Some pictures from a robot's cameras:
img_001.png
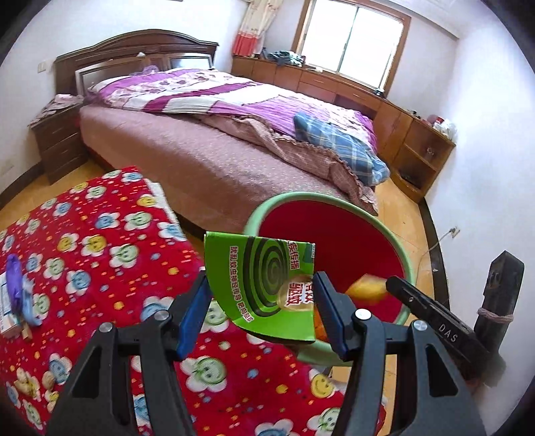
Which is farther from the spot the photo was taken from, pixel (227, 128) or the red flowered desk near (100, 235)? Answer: pixel (227, 128)
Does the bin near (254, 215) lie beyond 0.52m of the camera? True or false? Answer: false
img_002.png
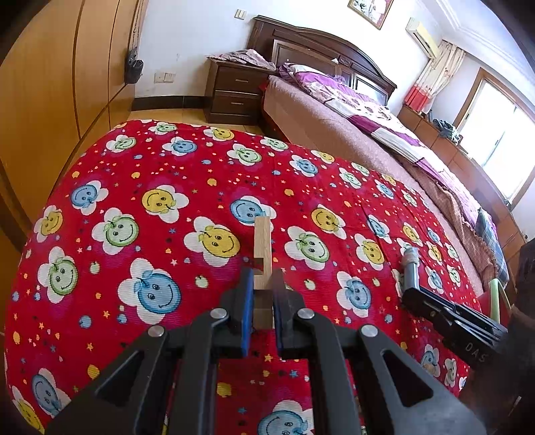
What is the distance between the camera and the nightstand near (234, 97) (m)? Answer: roughly 1.343m
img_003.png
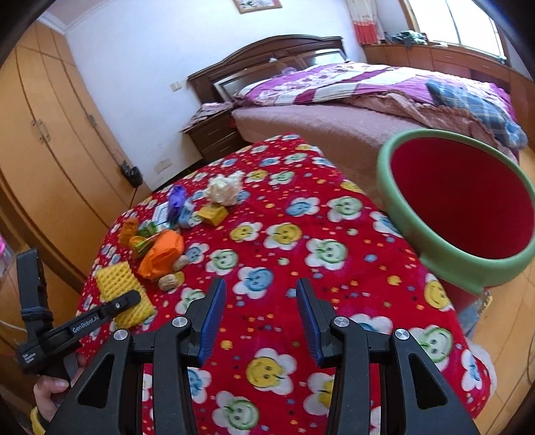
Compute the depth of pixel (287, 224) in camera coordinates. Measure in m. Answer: roughly 0.227m
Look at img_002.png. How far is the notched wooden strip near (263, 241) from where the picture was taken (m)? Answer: roughly 0.131m
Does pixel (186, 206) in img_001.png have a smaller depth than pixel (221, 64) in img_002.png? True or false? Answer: true
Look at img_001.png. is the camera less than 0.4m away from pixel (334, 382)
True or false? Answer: true
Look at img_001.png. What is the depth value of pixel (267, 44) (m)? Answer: roughly 2.386m
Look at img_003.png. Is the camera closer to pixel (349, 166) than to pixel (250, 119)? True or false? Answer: true
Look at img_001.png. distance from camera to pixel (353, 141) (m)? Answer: roughly 0.599m
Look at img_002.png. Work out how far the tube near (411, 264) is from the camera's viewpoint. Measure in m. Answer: roughly 0.167m
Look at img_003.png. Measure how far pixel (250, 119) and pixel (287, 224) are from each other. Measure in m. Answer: roughly 1.363m
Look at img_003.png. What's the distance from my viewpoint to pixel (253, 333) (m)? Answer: roughly 0.155m
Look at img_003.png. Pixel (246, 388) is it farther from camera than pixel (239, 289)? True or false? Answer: false
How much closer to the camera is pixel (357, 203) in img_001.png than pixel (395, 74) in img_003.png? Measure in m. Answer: 0.388m
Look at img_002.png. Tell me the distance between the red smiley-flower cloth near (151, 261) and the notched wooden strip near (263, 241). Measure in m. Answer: roughly 0.074m
